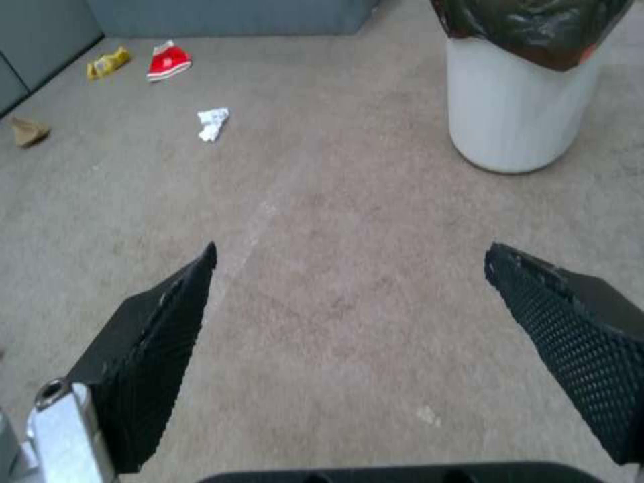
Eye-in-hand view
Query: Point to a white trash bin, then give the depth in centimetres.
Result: (513, 111), 46.8cm
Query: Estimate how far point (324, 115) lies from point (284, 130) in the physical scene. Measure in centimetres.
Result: 10.3cm
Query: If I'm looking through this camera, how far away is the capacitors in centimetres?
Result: This photo doesn't show any capacitors.
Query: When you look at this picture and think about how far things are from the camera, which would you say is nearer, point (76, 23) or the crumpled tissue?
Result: the crumpled tissue
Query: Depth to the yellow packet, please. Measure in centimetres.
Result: 139.2cm
